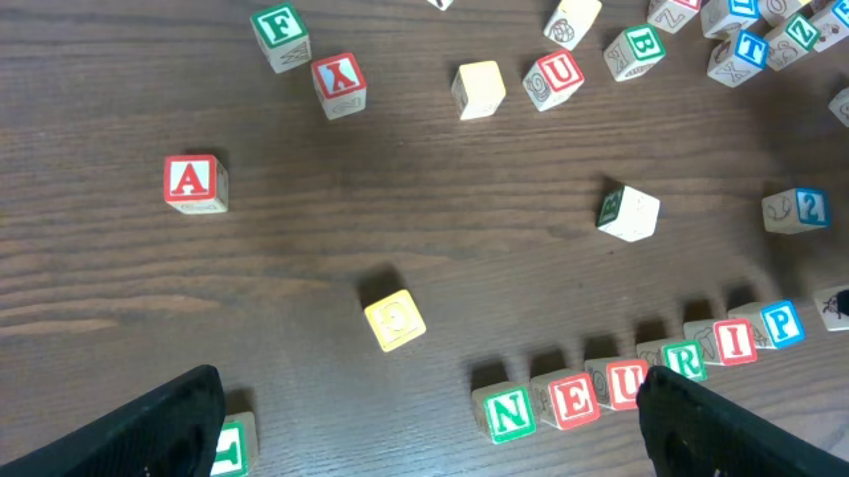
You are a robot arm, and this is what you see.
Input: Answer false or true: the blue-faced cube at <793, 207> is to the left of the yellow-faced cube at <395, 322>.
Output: False
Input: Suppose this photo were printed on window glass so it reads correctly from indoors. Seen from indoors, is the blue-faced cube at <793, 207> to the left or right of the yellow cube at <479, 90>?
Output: Right
